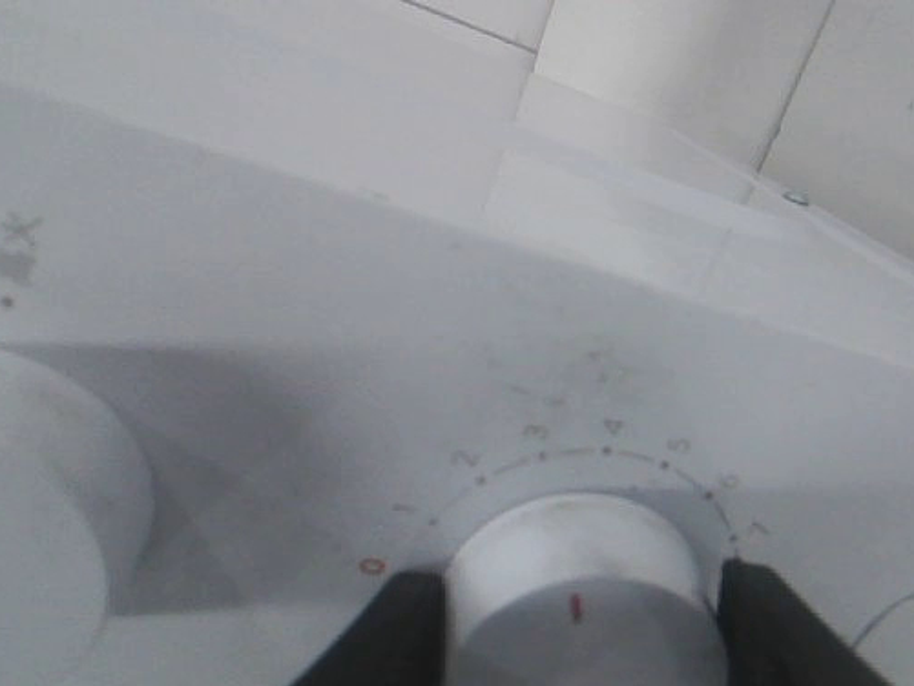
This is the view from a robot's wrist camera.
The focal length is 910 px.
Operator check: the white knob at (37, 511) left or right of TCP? left
